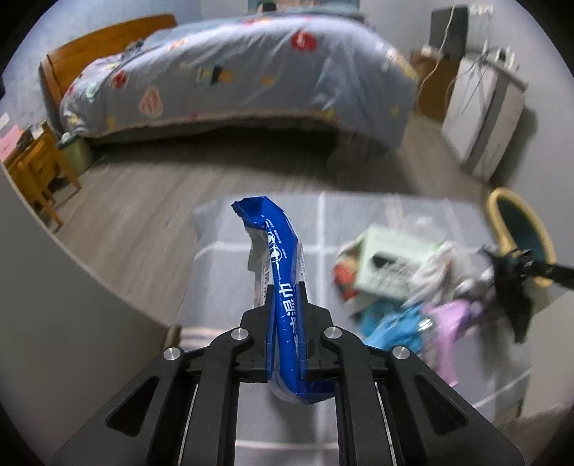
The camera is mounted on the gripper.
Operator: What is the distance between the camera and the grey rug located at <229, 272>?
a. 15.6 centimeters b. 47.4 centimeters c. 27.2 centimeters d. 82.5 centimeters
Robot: c.
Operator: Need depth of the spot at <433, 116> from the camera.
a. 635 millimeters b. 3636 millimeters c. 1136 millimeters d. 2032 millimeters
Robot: c.
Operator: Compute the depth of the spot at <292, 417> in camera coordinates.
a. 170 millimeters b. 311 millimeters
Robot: a.
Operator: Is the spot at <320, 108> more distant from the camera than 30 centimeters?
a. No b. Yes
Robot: b.
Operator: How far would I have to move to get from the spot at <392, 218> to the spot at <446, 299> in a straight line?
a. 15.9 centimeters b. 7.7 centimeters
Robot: a.
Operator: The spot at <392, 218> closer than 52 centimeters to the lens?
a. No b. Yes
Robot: b.
